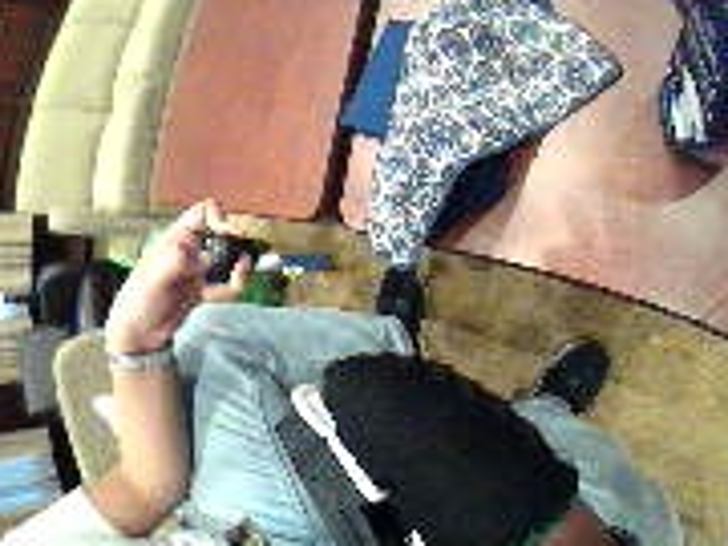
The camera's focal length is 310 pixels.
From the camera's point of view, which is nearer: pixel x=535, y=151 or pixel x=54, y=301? pixel x=535, y=151
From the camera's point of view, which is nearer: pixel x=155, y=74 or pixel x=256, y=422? pixel x=256, y=422
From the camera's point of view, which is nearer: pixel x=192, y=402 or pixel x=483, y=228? pixel x=483, y=228
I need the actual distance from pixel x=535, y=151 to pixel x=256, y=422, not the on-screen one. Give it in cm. approximately 44.5 centimeters
